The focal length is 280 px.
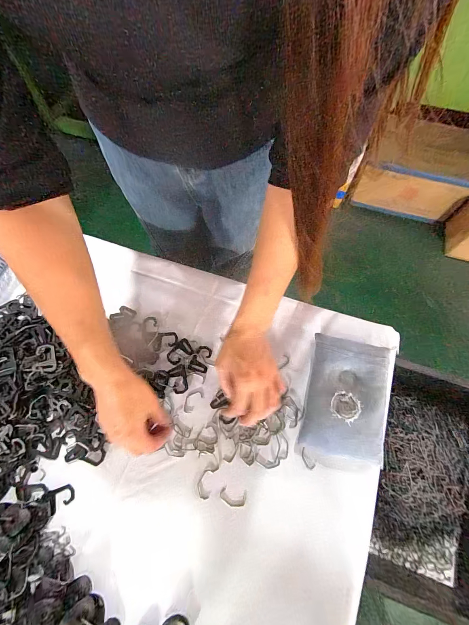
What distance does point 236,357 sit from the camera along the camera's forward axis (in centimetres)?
35.5

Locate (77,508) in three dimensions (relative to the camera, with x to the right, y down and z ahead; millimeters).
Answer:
(-215, 268, 382)

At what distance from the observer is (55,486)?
391mm

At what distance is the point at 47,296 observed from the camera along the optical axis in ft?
0.911

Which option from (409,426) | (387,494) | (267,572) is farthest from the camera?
(409,426)

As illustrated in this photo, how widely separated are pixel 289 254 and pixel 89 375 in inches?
10.25

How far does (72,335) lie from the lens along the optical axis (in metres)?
0.294

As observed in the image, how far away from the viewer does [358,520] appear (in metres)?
0.370

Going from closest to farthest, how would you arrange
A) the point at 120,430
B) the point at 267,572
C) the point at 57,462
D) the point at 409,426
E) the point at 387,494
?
the point at 120,430 → the point at 267,572 → the point at 57,462 → the point at 387,494 → the point at 409,426

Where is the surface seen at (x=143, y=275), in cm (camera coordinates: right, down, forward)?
(-16.1, -6.5, 49.8)

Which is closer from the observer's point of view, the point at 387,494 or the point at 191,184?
the point at 191,184

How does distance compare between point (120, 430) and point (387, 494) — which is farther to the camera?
point (387, 494)

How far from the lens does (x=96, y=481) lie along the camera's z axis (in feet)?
1.283

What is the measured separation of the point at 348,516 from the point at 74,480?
378 millimetres

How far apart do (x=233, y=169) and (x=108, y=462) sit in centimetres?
44.4

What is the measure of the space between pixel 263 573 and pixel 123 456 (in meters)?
0.236

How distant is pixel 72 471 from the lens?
395 mm

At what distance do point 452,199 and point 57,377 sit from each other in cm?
142.6

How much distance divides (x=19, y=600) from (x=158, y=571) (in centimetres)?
16.4

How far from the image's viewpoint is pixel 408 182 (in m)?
1.253

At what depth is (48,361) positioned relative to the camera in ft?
1.343

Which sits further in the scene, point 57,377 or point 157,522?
point 57,377

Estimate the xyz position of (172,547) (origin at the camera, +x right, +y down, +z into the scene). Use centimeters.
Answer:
(-8.1, 30.6, 36.4)
